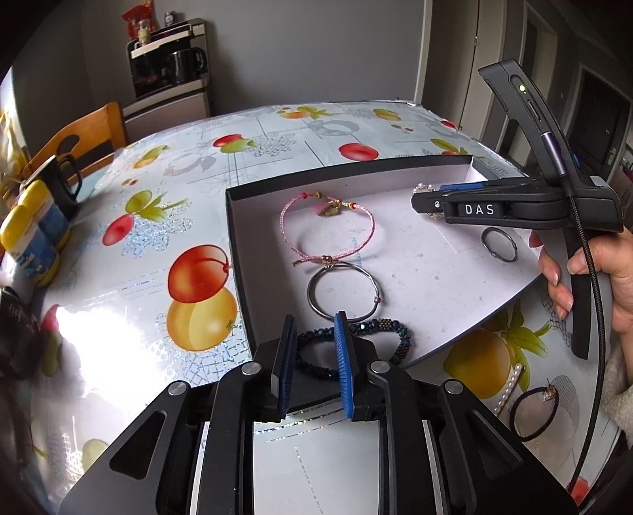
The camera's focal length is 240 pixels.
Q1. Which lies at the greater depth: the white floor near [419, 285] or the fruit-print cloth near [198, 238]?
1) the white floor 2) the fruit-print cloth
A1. 2) the fruit-print cloth

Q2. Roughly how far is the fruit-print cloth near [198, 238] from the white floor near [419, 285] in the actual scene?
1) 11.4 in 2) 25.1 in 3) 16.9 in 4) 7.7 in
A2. 4) 7.7 in

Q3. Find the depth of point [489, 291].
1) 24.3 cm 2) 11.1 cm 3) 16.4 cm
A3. 3) 16.4 cm

